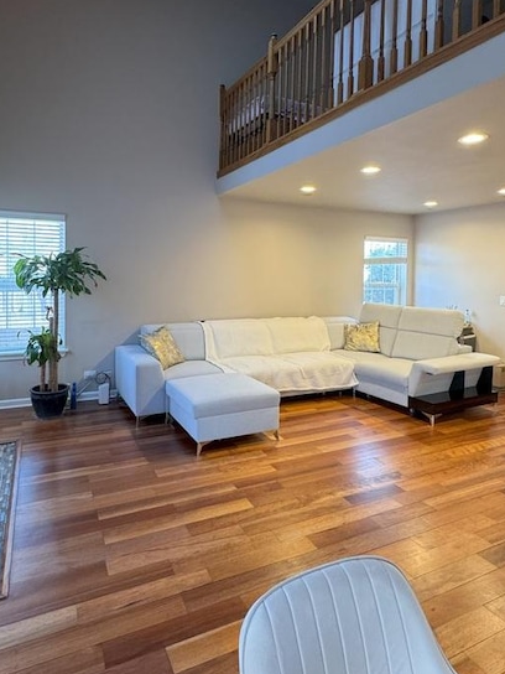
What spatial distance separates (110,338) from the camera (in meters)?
4.84

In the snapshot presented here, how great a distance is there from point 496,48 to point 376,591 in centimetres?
226

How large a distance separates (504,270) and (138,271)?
4.44 metres

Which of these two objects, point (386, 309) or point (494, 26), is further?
point (386, 309)

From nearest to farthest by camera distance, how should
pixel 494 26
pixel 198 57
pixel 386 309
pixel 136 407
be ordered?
pixel 494 26 < pixel 136 407 < pixel 198 57 < pixel 386 309

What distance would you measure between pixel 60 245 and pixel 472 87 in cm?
396

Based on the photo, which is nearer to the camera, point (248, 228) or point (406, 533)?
point (406, 533)

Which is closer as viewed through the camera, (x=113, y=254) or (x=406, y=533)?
(x=406, y=533)

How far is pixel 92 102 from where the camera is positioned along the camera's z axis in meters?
4.36

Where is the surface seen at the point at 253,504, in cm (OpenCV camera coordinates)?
(-1, 101, 285)

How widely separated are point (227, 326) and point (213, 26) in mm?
3567

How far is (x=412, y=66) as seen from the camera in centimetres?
235

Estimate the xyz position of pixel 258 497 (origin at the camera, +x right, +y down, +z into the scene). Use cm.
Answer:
(3, 100, 295)

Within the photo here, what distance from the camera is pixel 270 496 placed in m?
2.97

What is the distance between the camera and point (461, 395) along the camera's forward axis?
4.64m

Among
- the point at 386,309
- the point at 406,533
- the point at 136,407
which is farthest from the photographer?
the point at 386,309

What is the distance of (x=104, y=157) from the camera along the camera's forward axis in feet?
14.8

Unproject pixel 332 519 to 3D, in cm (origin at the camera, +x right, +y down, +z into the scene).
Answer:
(45, 103, 272)

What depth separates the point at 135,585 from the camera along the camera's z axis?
6.98 ft

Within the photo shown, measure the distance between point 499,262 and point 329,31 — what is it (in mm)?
3728

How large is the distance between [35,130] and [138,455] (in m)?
3.33

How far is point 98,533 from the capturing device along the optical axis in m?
2.51

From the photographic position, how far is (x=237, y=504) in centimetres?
285
